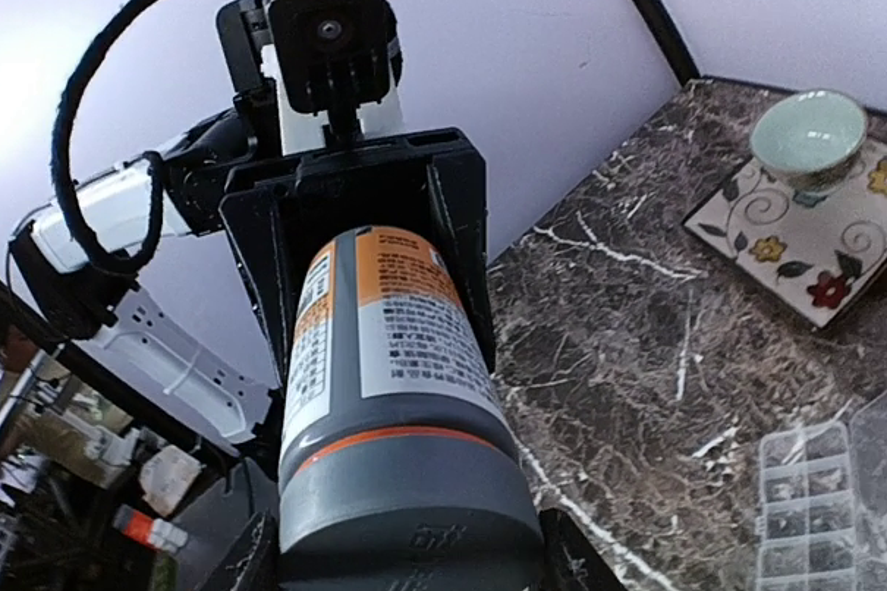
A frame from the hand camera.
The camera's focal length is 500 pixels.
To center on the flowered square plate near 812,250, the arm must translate right.
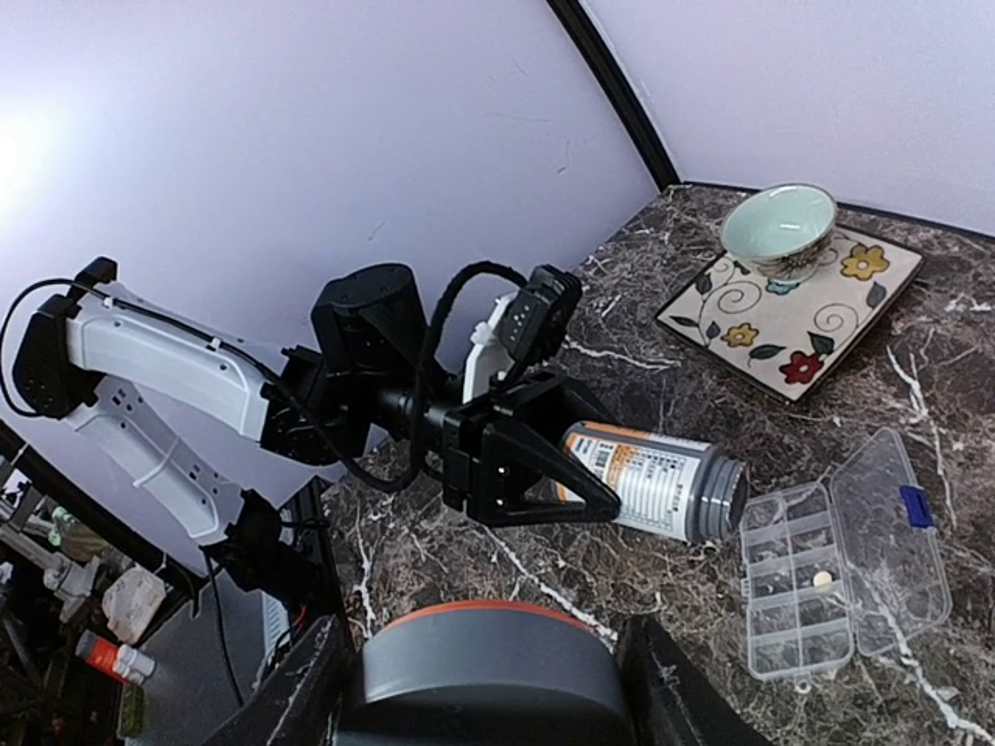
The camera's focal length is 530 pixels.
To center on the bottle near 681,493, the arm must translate right.
